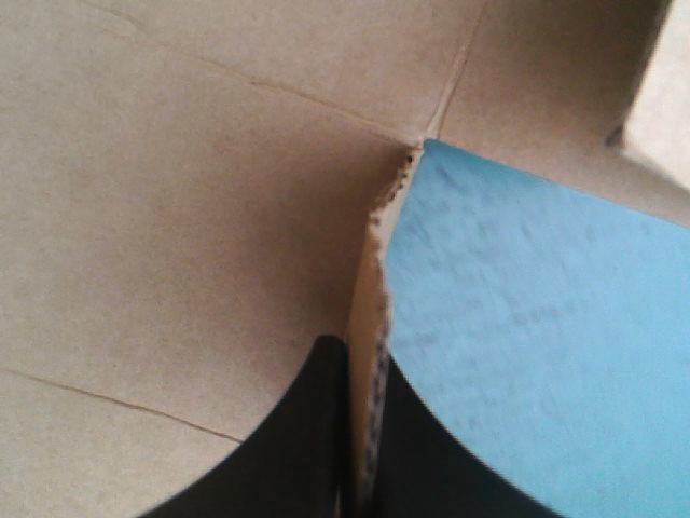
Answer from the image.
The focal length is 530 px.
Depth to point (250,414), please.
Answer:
18.7 centimetres
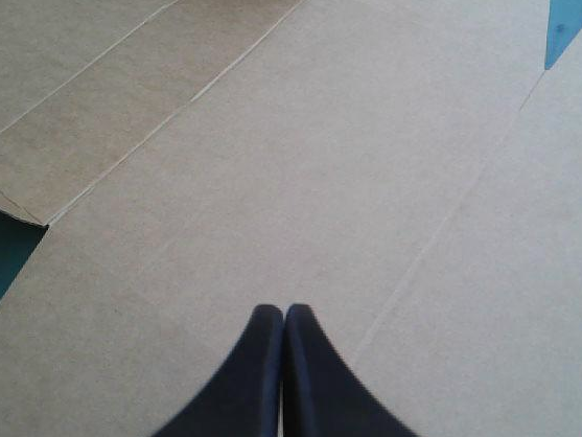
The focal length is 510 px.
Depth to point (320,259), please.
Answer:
28.5 centimetres
